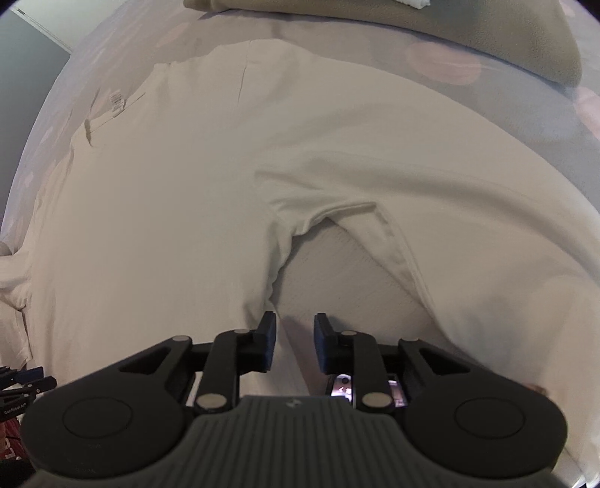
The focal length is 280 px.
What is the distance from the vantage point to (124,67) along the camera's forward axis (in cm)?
39.3

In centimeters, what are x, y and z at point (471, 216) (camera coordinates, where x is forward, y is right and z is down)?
(16.1, 11.7, -2.4)

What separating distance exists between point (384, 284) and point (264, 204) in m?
0.101

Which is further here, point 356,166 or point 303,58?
point 303,58

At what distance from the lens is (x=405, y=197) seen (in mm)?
178

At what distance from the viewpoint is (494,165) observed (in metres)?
0.161

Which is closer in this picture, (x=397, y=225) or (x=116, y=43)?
(x=397, y=225)

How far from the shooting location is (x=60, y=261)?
28.9 cm

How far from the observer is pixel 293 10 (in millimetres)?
251

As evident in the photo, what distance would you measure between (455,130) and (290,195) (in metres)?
0.138

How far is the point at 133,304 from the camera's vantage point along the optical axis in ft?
0.730

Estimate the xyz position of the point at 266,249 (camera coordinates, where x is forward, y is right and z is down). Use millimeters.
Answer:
(191, -20, -2)

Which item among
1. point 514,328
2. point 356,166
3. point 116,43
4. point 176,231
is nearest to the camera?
point 514,328

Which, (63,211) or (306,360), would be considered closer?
(306,360)

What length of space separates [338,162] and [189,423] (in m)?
0.185

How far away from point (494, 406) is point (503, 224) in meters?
0.153

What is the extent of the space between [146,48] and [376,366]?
2.030 feet

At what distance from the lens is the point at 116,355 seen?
0.219 metres

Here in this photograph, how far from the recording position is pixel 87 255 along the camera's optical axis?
0.866 ft

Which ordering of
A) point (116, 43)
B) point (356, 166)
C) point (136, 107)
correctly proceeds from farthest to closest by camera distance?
point (116, 43) > point (136, 107) > point (356, 166)

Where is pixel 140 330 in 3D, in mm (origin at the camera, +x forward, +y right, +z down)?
(215, -138, 69)

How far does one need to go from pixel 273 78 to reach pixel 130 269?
23.1cm

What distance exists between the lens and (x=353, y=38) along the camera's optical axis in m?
0.226
